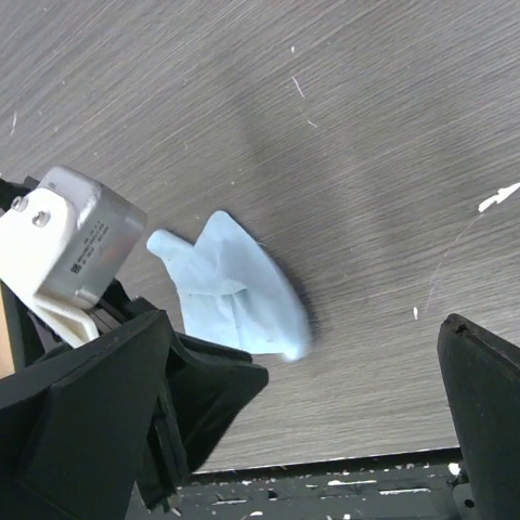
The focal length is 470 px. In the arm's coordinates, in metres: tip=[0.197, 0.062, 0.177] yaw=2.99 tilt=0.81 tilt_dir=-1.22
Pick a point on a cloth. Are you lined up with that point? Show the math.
Cloth: at (242, 308)
Going straight down, the gripper lands at: (423, 250)
Gap right in the picture: about -0.139 m
Gap up in the picture: about -0.056 m
Picture right, in the arm's axes = (cos(yaw), sin(yaw)) = (cos(2.99), sin(2.99)) = (-0.989, 0.151)
Picture up, in the arm's axes = (-sin(yaw), cos(yaw)) = (-0.151, -0.989)
Move = gap right * picture right + gap up * picture up = -0.139 * (-0.989, 0.151) + (-0.056) * (-0.151, -0.989) = (0.146, 0.034) m
Goal = tip + move = (0.197, 0.062) + (0.146, 0.034) = (0.343, 0.096) m
Distance to move = sqrt(0.146^2 + 0.034^2) = 0.150 m
Lined up (within 0.02 m)? 0.150 >= 0.02, so no
